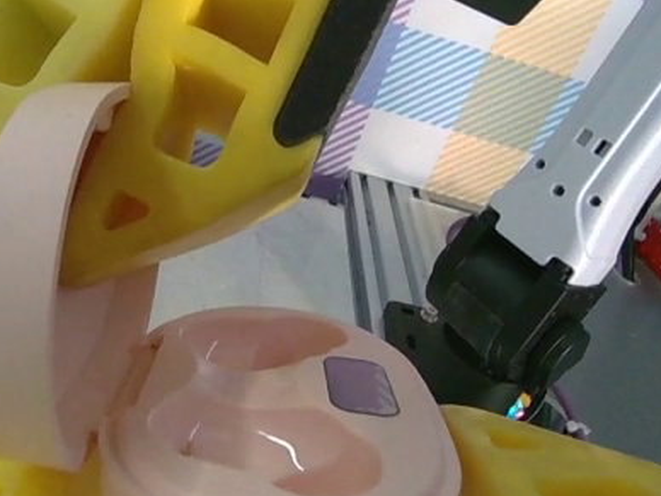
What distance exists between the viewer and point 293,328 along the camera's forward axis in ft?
0.307

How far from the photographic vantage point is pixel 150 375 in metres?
0.077

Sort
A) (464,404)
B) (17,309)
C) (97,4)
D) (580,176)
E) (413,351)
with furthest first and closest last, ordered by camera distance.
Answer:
(413,351) > (464,404) > (580,176) > (97,4) > (17,309)

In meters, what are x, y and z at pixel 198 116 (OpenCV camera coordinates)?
(-0.016, -0.016, 0.081)

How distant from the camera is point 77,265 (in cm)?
7.7

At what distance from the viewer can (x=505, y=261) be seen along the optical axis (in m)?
0.381

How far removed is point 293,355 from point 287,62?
0.039 m

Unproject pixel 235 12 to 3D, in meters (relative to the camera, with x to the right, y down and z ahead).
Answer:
(-0.011, -0.028, 0.076)

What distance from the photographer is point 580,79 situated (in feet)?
2.229

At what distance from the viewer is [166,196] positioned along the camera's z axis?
0.075 metres

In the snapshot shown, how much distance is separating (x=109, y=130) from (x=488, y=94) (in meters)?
0.651

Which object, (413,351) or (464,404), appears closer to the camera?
(464,404)

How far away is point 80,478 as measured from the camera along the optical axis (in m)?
0.070

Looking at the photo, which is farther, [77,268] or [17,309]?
[77,268]

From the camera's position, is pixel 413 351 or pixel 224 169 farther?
pixel 413 351

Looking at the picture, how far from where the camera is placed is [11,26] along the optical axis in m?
0.075

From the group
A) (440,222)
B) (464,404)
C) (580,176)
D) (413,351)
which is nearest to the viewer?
(580,176)

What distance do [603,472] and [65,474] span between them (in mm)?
54

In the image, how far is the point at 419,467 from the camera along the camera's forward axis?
0.068 meters

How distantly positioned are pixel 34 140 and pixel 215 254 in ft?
1.566

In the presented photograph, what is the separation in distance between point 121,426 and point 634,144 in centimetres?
32.5

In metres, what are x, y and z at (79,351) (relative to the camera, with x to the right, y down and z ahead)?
(-0.026, 0.011, 0.069)
